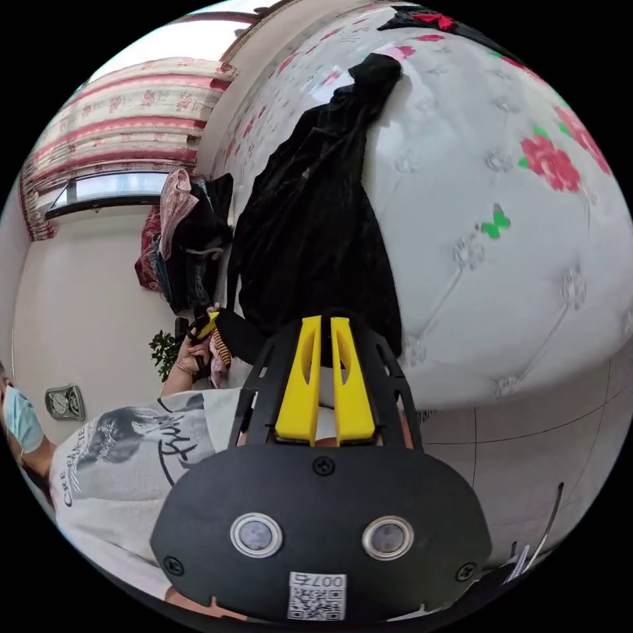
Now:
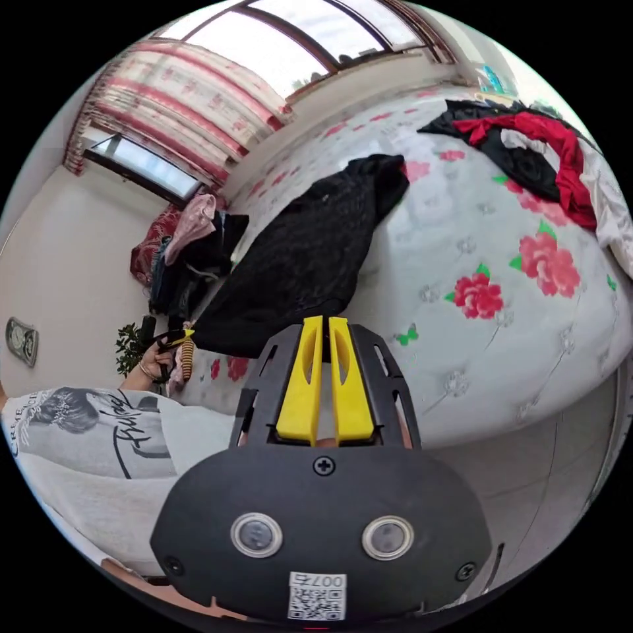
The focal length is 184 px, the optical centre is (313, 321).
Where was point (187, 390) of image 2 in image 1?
[232, 375]
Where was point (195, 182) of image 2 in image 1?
[166, 175]
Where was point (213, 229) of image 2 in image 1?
[196, 200]
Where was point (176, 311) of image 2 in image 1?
[197, 301]
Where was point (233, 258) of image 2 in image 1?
[230, 222]
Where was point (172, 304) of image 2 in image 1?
[190, 297]
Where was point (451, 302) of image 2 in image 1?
[529, 170]
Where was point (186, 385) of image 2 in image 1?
[230, 371]
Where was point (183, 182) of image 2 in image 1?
[155, 181]
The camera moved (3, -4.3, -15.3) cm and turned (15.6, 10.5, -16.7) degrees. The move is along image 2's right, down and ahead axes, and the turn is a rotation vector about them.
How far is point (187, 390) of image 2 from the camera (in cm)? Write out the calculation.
Same point in image 1: (232, 375)
Lens distortion: too large to triangulate
Depth ≈ 101.4 cm
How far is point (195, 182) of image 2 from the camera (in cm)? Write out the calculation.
Same point in image 1: (166, 175)
Lens distortion: too large to triangulate
Depth ≈ 196.0 cm
